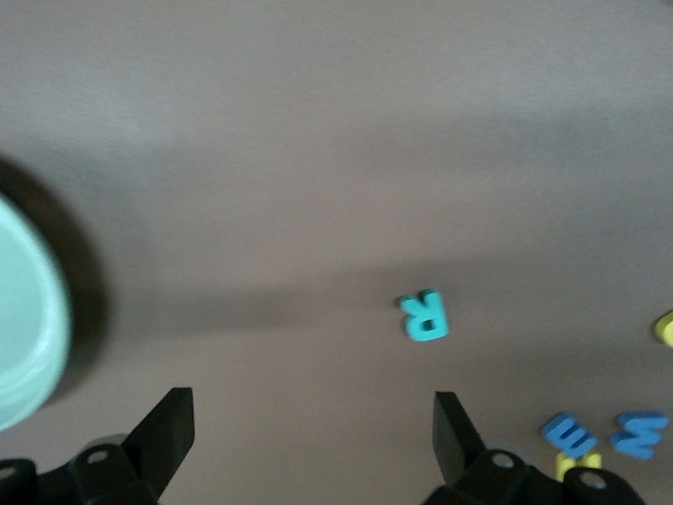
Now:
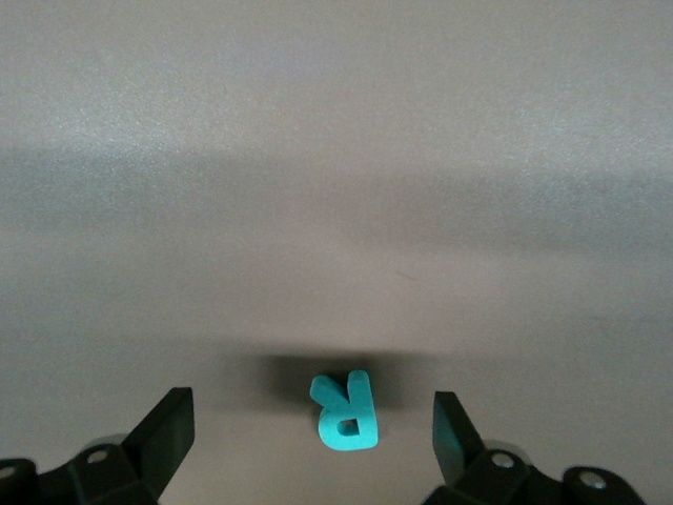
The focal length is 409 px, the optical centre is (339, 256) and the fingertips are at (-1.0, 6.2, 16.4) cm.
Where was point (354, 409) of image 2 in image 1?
[430, 312]
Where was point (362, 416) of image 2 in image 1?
[436, 316]
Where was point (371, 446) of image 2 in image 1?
[443, 335]
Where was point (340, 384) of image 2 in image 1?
[417, 298]
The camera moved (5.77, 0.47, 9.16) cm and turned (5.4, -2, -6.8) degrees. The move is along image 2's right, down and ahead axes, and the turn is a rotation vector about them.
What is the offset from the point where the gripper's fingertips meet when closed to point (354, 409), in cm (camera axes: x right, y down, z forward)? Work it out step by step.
Match in image 1: (430, 312)
Lens distortion: small
Without the rotation = (430, 312) rotated by (-5.4, 2, 6.8) degrees = (437, 364)
Parallax in x = 437 - 354 = 83 px
Pixels from centre = 437 - 339 = 98 px
Depth = (focal length * move right - pixels from centre * move ahead) / parallax = (409 * 5.77 - 98 * 9.16) / 83 = (2359.93 - 897.68) / 83 = 1462.25 / 83 = 17.6 cm
Right of the camera = (x - centre x) * depth / focal length = (354 - 339) * 17.6 / 409 = 0.6 cm
Down from the camera = (y - centre y) * depth / focal length = (409 - 256) * 17.6 / 409 = 6.6 cm
Offset = (right, down, depth) - fingertips = (0.6, 6.6, 17.6) - (-1.0, 6.2, 16.4) = (1.6, 0.4, 1.2) cm
Between the fingers? maybe
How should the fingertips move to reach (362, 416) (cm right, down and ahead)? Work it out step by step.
Match in image 1: (436, 316)
Lens distortion: small
Without the rotation = (436, 316) rotated by (-5.4, 2, 6.8) degrees = (443, 369)
Parallax in x = 443 - 362 = 81 px
Pixels from centre = 443 - 339 = 104 px
Depth = (focal length * move right - pixels from centre * move ahead) / parallax = (409 * 5.77 - 104 * 9.16) / 81 = (2359.93 - 952.64) / 81 = 1407.29 / 81 = 17.4 cm
Right of the camera = (x - centre x) * depth / focal length = (362 - 339) * 17.4 / 409 = 1.0 cm
Down from the camera = (y - centre y) * depth / focal length = (416 - 256) * 17.4 / 409 = 6.8 cm
Offset = (right, down, depth) - fingertips = (1.0, 6.8, 17.4) - (-1.0, 6.2, 16.4) = (2.0, 0.6, 1.0) cm
Between the fingers? maybe
